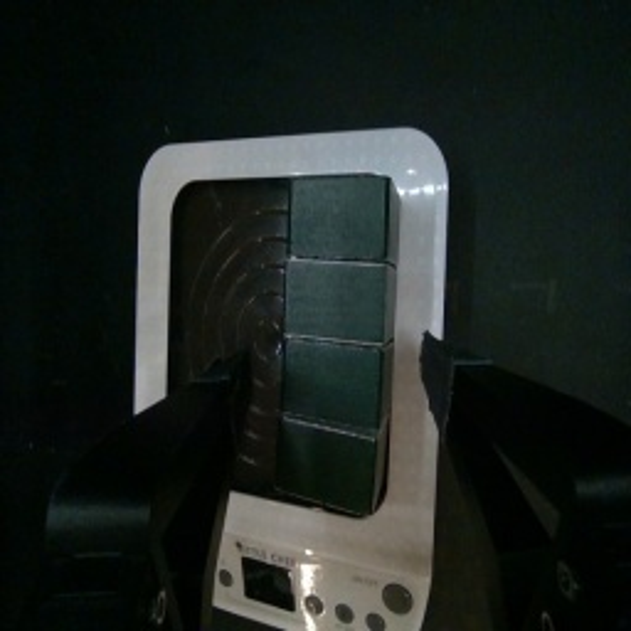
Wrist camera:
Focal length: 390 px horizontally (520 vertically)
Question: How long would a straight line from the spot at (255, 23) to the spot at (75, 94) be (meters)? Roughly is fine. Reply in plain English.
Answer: As the crow flies, the spot at (255, 23) to the spot at (75, 94) is 0.13m.

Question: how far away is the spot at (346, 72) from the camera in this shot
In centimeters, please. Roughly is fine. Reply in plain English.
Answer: The spot at (346, 72) appears at a camera distance of 20cm.

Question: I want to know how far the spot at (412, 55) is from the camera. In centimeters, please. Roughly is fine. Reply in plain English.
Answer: The spot at (412, 55) has a depth from the camera of 19cm.

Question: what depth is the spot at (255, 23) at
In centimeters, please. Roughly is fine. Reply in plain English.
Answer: The spot at (255, 23) lies at roughly 21cm from the camera.

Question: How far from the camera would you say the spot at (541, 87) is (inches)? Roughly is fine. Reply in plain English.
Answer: Seen from the camera, the spot at (541, 87) lies at a depth of 7in.

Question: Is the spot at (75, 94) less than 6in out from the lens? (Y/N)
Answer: N

